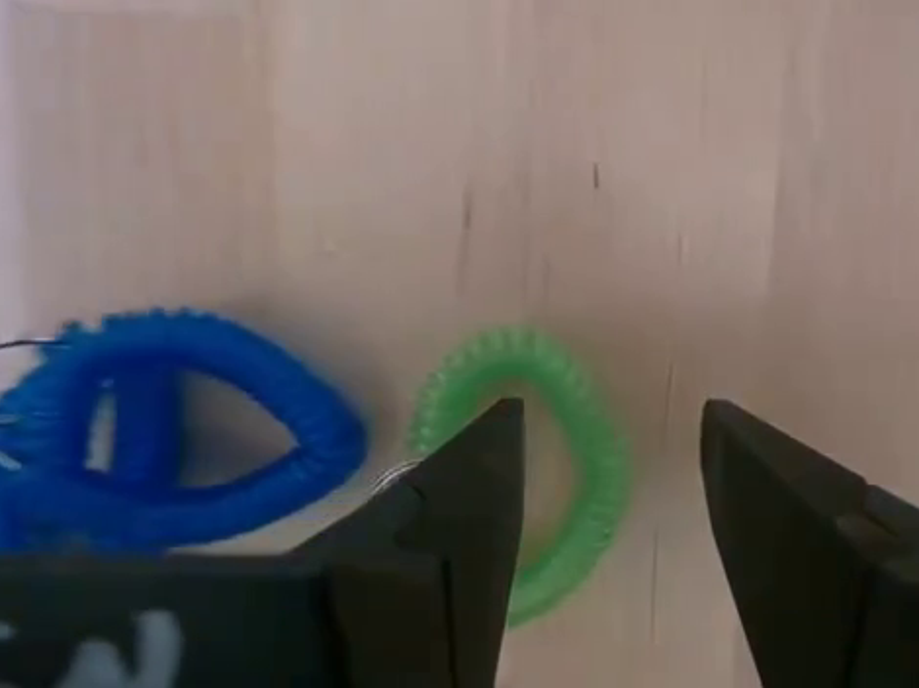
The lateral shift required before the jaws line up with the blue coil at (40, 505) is 0.101 m to the left.
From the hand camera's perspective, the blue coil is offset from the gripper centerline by 0.011 m down.
